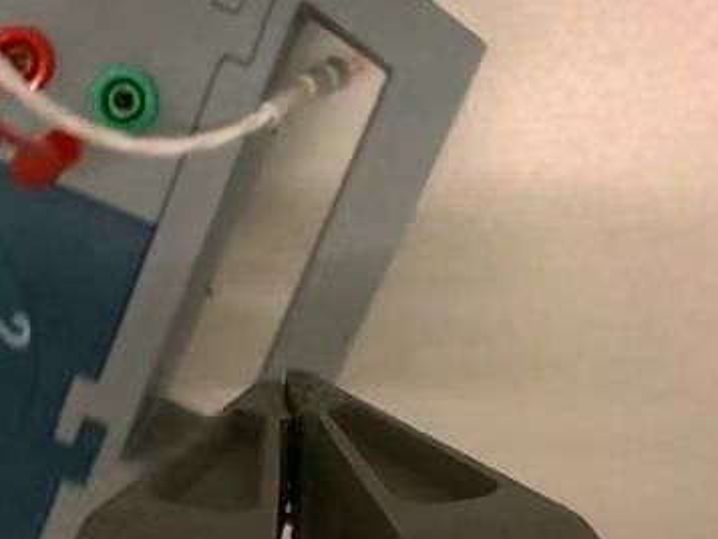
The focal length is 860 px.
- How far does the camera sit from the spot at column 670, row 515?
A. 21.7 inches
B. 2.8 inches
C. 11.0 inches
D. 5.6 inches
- C.
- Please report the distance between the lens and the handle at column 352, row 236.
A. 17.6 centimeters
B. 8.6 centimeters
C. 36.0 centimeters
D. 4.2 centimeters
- A.
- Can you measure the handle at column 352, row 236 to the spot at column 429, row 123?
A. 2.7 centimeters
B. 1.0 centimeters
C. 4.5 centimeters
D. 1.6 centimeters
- A.
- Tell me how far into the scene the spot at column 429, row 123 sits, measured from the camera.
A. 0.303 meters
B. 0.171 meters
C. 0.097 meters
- B.
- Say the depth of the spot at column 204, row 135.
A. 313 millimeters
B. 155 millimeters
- B.
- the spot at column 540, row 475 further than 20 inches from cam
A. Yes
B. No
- B.
